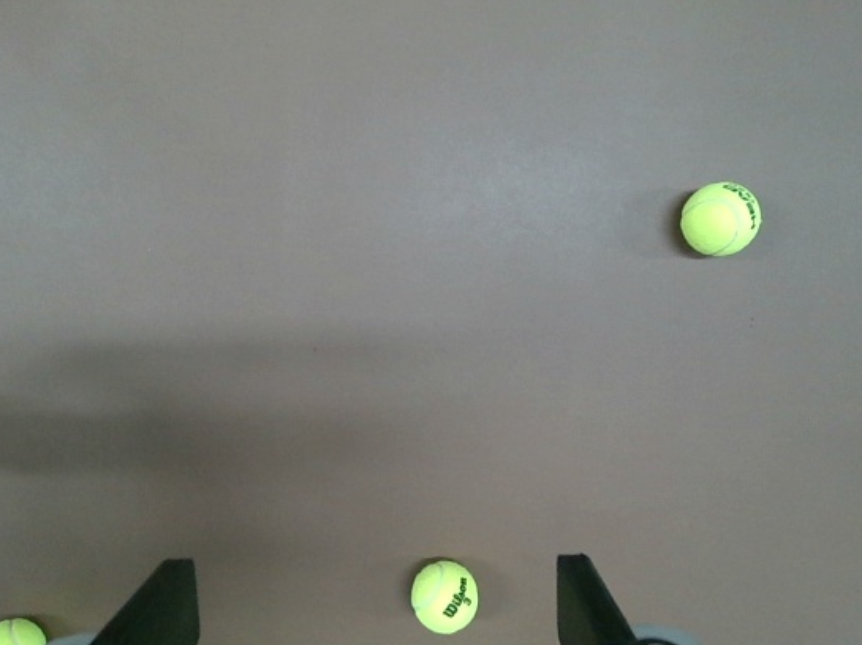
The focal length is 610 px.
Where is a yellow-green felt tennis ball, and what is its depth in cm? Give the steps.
Pixel: (443, 592)
Endpoints: (412, 596), (476, 596)
Span in the image = 476 - 412 = 64 px
Actual span: about 6.4 cm
Depth = focal length * actual span / span in the image = 610 * 6.4 / 64 = 61.0 cm
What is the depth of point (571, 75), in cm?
57.1
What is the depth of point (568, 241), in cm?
59.4
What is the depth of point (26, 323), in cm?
61.5
